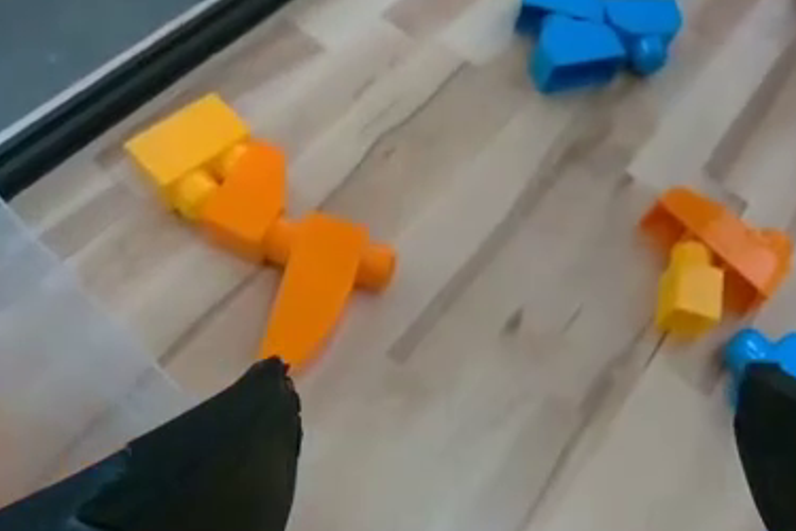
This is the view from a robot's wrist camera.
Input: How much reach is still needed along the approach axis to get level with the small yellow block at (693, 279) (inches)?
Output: around 12.2 inches
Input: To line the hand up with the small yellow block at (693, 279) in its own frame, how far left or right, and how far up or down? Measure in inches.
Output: right: 5.3 inches, down: 3.8 inches
